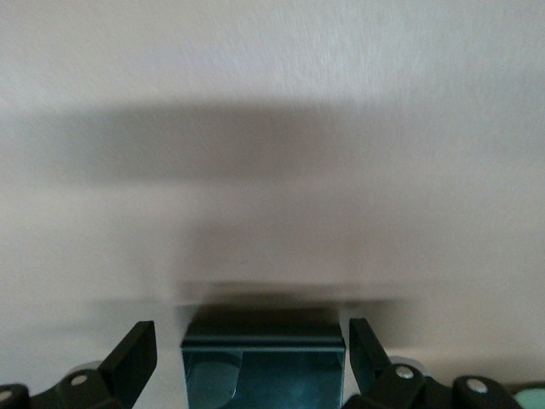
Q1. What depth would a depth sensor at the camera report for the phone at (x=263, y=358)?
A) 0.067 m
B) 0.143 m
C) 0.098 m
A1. B) 0.143 m

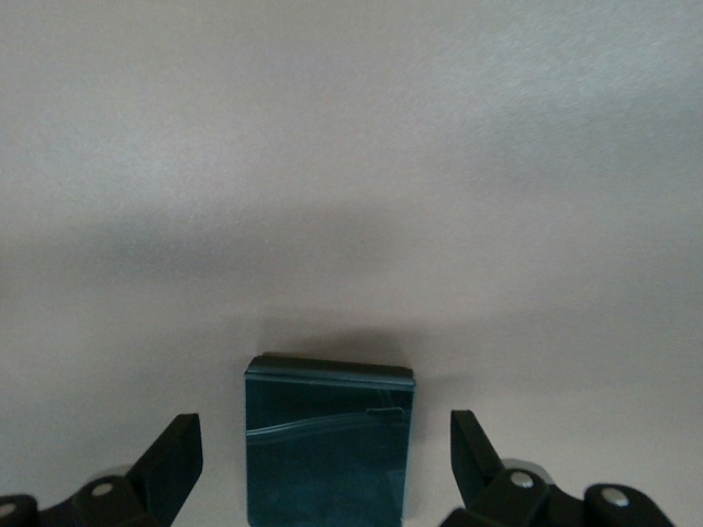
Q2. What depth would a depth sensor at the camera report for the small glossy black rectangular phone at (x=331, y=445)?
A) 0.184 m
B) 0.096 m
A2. A) 0.184 m

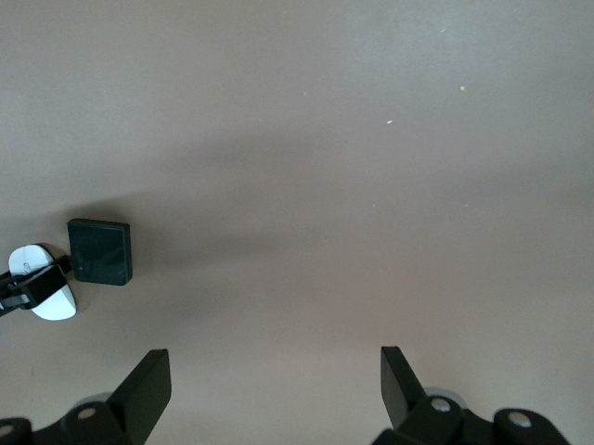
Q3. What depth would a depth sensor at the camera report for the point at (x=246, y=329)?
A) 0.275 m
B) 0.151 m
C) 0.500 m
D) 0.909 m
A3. C) 0.500 m

